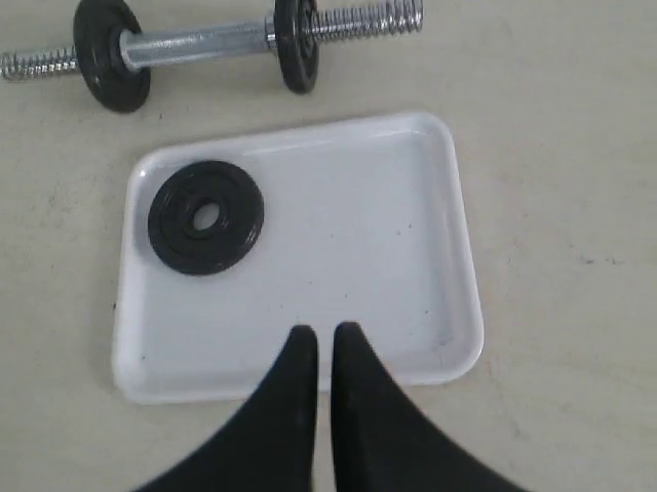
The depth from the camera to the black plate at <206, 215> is 40.7 centimetres.
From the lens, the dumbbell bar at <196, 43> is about 40.8 centimetres away.
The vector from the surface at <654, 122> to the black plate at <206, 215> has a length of 34.2 centimetres.
